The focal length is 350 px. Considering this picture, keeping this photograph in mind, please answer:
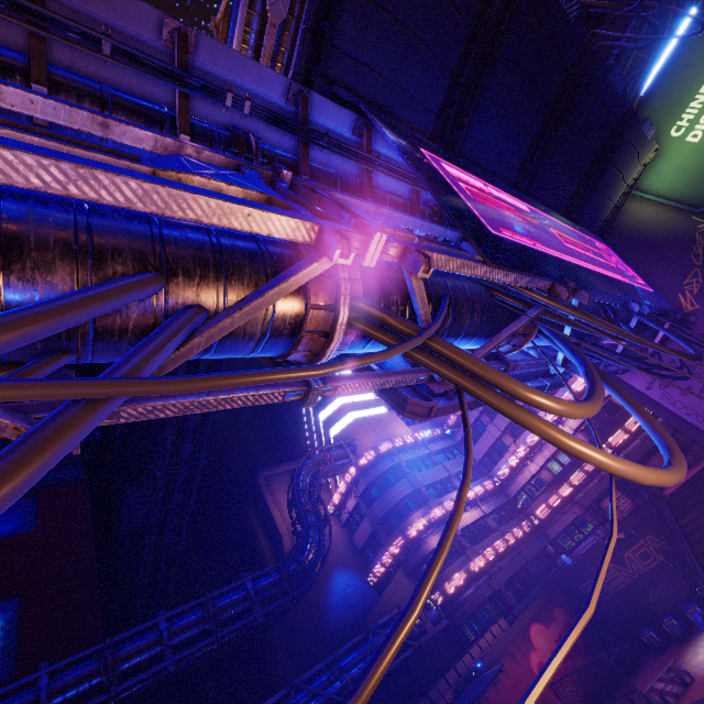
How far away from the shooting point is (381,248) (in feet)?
11.4

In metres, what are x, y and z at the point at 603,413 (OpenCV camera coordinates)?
(21.68, 5.27, 30.36)

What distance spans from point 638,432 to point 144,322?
36262mm

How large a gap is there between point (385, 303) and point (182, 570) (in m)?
50.6

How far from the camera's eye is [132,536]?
146ft

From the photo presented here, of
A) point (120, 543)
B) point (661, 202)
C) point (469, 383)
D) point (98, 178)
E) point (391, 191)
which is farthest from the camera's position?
point (120, 543)

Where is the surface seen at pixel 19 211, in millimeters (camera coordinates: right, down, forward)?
(-2265, -955, 2396)

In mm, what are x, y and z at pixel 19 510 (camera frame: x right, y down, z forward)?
(-28596, 13660, 30250)

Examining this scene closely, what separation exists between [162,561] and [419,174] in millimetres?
34773

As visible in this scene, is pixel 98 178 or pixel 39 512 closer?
pixel 98 178

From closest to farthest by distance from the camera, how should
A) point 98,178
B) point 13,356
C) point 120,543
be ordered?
point 98,178 → point 13,356 → point 120,543

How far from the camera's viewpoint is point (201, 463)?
78.6ft

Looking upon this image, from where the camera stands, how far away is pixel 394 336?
409cm

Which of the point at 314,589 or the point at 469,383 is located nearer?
the point at 469,383

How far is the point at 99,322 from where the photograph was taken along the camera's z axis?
2689mm

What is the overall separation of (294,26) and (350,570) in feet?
126

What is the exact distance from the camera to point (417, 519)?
100 feet

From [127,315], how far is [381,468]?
33.6 meters

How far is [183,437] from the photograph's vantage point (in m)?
22.3

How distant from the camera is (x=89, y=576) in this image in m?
28.1

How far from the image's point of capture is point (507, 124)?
10.0 m

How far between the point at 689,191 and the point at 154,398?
876 inches

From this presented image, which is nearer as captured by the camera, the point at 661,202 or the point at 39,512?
the point at 661,202
